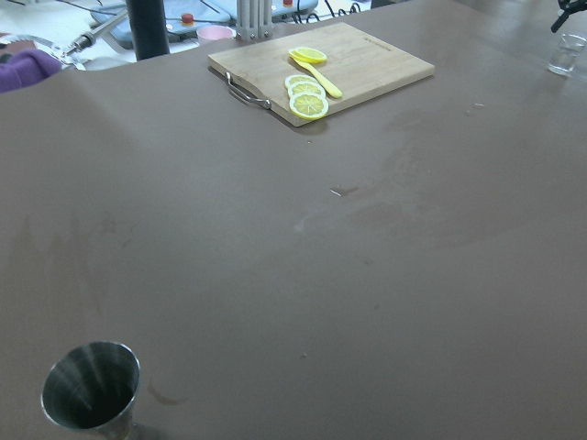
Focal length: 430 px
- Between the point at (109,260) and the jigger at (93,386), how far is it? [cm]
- roughly 20.0cm
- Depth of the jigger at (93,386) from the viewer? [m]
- roughly 0.240m
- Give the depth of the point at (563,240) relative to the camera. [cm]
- roughly 48.3cm
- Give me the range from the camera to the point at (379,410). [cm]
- roughly 33.2cm
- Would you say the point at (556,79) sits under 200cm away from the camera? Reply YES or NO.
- YES
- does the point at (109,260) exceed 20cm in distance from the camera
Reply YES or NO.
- YES
